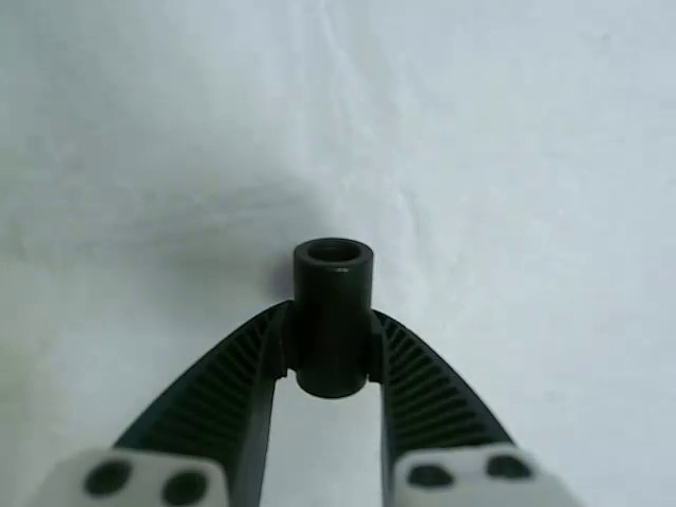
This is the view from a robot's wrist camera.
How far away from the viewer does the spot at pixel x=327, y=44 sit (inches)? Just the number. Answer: 4.4
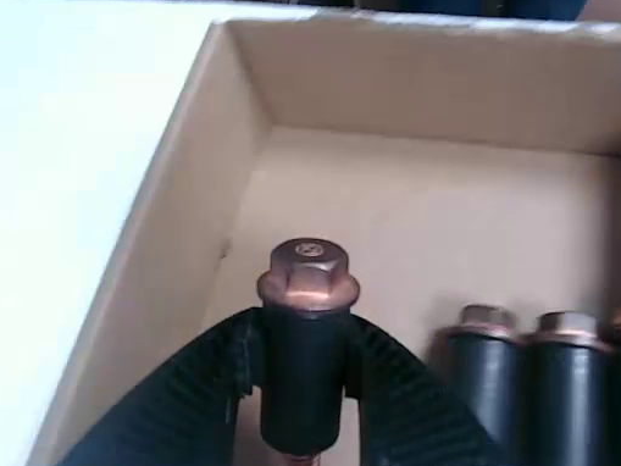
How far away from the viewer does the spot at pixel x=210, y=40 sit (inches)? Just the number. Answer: 6.8
